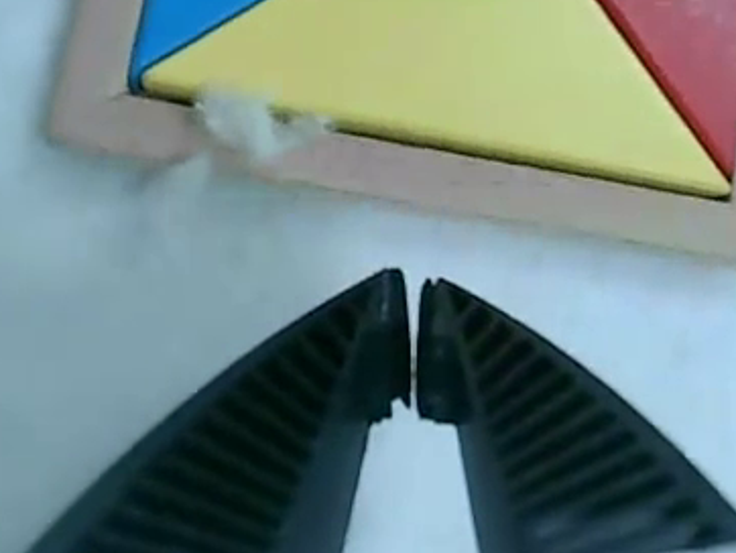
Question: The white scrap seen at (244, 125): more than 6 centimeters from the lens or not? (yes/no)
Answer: Yes

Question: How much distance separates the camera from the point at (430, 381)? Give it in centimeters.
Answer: Approximately 12.3 centimeters

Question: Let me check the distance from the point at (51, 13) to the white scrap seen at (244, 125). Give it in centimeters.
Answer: Approximately 4.0 centimeters

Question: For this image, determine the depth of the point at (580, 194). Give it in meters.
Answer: Approximately 0.161 meters

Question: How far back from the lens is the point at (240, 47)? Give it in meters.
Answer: Approximately 0.158 meters

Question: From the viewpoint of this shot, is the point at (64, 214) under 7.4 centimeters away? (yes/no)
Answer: No

